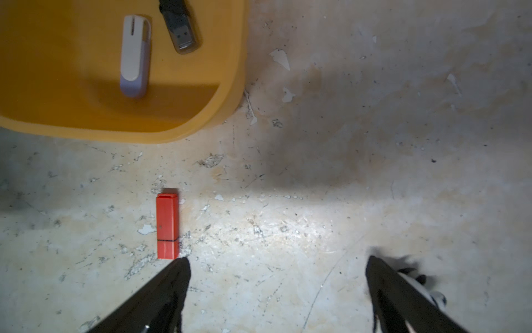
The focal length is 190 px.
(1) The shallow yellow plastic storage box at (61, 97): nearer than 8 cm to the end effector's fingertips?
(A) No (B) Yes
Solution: (A)
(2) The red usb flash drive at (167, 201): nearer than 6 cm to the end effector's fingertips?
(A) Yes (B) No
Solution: (B)
